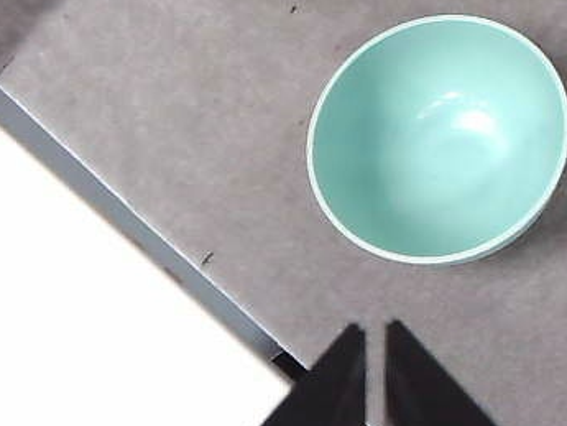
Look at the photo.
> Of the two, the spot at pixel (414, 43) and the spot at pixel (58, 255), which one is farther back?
The spot at pixel (58, 255).
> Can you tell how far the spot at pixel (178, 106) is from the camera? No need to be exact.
About 0.45 metres.
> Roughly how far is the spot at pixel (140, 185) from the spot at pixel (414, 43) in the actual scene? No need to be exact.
About 0.19 metres.
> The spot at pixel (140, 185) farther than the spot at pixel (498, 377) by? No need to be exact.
About 0.12 metres.
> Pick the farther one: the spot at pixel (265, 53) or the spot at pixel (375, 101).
The spot at pixel (265, 53).
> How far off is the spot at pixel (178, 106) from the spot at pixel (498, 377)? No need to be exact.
About 0.25 metres.
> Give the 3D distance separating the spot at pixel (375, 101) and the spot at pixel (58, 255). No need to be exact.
About 0.21 metres.
